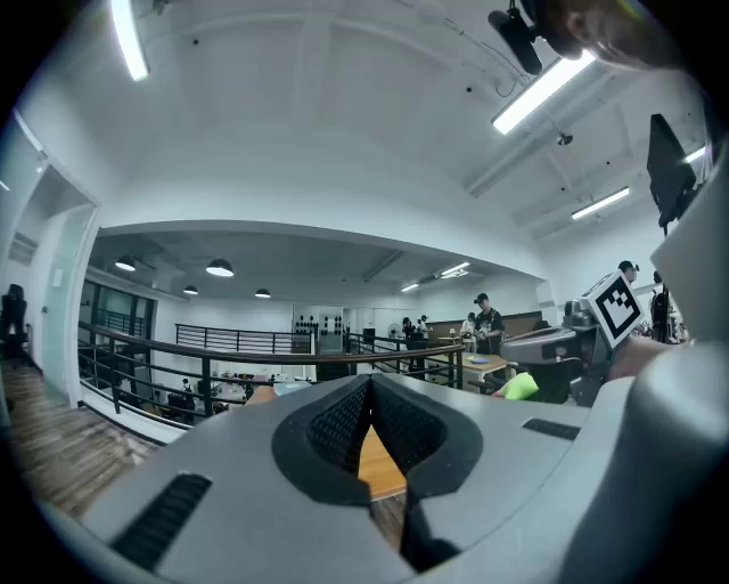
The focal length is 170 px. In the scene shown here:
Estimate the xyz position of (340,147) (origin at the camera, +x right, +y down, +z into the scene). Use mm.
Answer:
(-323, -1817, 1809)

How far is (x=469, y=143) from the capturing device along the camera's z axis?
1800mm

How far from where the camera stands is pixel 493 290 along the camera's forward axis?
4.670m

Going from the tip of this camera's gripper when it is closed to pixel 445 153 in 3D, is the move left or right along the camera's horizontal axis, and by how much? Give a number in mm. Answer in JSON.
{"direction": "right", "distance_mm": 1201}

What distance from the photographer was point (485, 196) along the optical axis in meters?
2.558

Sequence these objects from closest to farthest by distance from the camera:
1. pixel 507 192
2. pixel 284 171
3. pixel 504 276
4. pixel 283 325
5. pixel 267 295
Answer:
pixel 284 171, pixel 507 192, pixel 504 276, pixel 267 295, pixel 283 325

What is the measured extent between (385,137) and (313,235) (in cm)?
176.0

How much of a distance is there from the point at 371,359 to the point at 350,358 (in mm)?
201

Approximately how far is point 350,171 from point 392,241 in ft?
3.238

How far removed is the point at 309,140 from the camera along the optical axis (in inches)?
66.39

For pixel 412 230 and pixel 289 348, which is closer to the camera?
pixel 412 230

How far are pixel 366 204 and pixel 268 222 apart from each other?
1.011m

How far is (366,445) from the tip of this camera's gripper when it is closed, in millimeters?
706

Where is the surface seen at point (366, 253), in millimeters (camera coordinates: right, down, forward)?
(24, -1132, 5223)

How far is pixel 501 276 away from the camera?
447.9 cm

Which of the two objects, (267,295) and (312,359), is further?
(267,295)

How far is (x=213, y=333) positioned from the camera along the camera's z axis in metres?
5.274

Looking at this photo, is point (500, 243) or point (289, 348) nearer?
point (500, 243)

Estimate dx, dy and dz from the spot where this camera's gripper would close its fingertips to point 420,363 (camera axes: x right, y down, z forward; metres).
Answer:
(0.928, 1.178, 2.595)

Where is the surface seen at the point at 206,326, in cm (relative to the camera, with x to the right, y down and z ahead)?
(-612.2, 140.4, 517.9)

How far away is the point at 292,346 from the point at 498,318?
6884mm

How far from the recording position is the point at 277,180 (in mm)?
1482

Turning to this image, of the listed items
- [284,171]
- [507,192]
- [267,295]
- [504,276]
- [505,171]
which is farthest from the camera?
[267,295]

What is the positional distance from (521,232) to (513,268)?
1425mm

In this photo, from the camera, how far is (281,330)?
6.343 m

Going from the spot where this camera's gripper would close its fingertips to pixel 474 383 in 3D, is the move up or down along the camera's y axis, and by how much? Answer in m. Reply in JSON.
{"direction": "down", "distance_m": 0.823}

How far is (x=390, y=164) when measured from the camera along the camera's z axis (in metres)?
2.007
